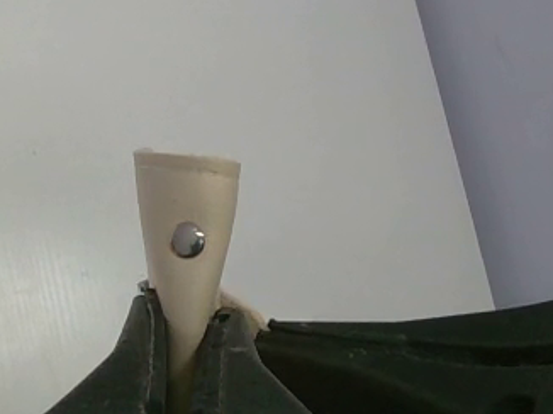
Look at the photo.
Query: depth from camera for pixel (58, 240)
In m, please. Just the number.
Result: 0.437
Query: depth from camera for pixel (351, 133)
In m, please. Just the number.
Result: 0.688
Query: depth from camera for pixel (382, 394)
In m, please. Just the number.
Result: 0.140
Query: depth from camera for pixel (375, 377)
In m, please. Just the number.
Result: 0.141
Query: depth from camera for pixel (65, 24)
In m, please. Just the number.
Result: 0.489
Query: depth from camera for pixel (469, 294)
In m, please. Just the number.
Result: 0.751
